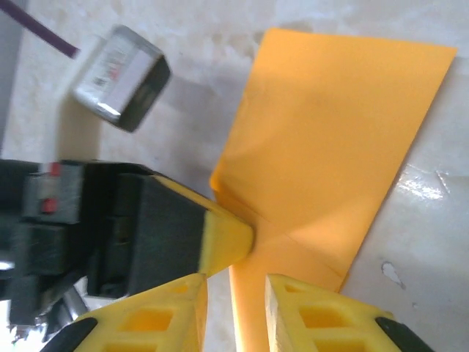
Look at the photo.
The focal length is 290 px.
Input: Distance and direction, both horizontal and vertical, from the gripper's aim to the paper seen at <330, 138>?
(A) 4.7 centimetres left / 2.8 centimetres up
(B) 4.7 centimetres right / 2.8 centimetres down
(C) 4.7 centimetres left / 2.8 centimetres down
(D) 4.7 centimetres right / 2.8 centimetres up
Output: D
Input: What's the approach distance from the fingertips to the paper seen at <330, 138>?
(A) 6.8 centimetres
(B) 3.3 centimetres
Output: A
